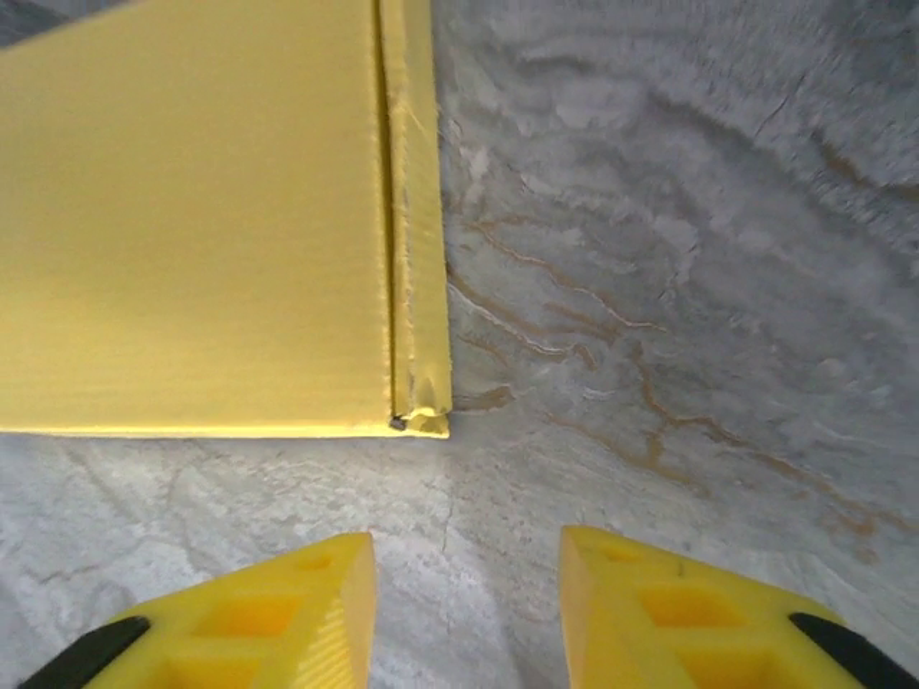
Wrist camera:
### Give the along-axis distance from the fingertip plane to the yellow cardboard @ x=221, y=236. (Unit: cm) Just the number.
9.0

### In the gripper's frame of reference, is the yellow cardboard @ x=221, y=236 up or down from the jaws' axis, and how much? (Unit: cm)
3.2 up

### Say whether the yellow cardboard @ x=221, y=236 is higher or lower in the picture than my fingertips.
Higher

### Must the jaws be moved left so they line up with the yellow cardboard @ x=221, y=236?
Yes

